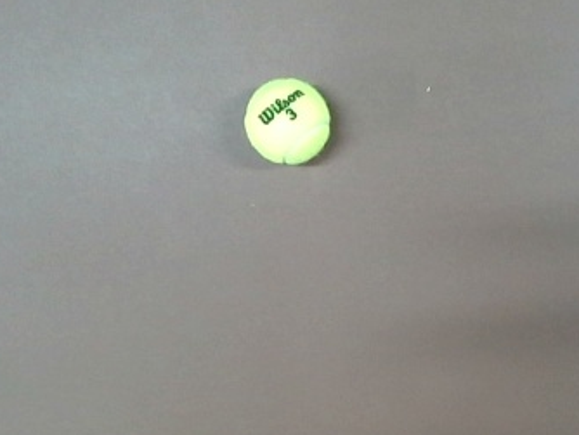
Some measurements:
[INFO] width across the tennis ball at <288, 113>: 2.6 in
